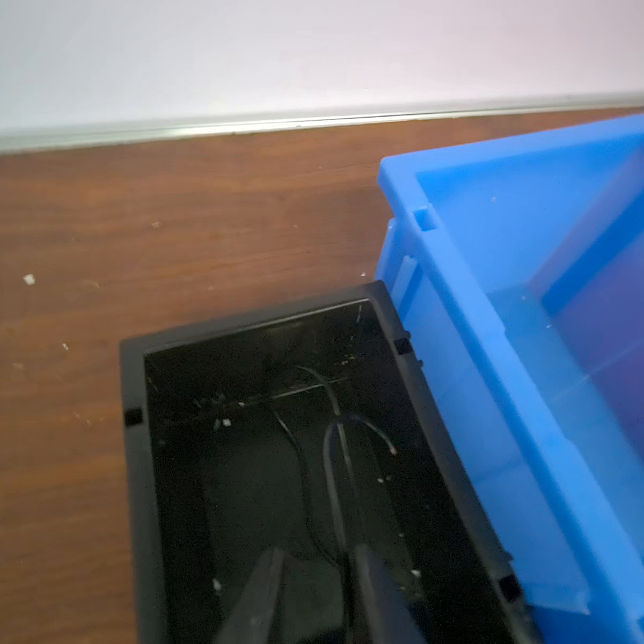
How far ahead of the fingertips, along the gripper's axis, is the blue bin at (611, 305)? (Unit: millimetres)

142

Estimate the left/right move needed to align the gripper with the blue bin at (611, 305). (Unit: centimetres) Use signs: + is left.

-17.9

